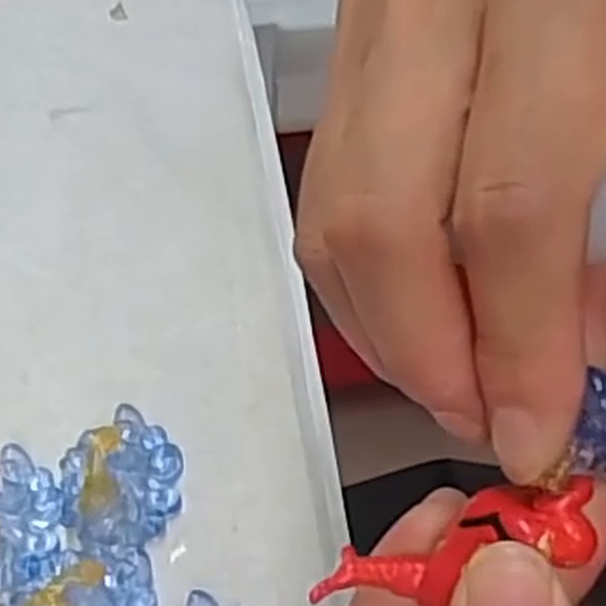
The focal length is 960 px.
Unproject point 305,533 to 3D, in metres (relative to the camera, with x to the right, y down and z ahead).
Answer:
(0.001, 0.057, 0.235)

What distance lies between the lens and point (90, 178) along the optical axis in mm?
310

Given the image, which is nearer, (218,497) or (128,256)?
(218,497)

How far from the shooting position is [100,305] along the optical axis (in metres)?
0.278

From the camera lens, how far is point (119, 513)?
0.232 meters

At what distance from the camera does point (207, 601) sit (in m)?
0.220

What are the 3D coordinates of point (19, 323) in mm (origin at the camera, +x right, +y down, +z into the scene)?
(-82, 6, 273)

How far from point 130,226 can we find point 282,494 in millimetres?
103

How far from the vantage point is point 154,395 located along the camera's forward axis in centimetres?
26.0

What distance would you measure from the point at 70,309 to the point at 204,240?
0.151 feet

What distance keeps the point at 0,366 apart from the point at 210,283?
0.214 ft

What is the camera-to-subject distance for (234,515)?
239mm

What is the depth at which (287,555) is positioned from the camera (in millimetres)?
232

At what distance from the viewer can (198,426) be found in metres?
0.254

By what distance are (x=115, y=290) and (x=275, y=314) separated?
0.048 meters

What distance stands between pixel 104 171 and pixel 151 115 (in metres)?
0.027

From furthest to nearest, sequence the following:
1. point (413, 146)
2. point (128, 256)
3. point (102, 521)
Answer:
point (128, 256), point (102, 521), point (413, 146)

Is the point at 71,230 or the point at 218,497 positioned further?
the point at 71,230

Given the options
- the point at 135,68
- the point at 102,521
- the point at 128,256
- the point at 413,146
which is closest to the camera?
the point at 413,146

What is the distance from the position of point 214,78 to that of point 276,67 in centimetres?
25.5

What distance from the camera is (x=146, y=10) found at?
0.355m

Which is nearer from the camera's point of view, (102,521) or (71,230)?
(102,521)

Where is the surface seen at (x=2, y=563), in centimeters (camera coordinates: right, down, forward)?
(-7.3, 6.3, 22.2)
